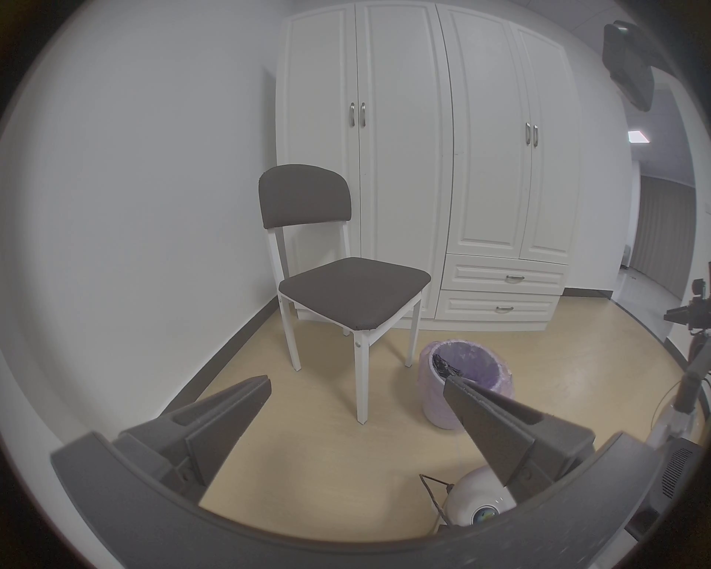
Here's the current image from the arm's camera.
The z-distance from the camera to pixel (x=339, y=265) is 71.8 cm.
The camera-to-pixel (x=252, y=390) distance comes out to 7.5 cm.
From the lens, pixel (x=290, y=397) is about 66.0 cm away.
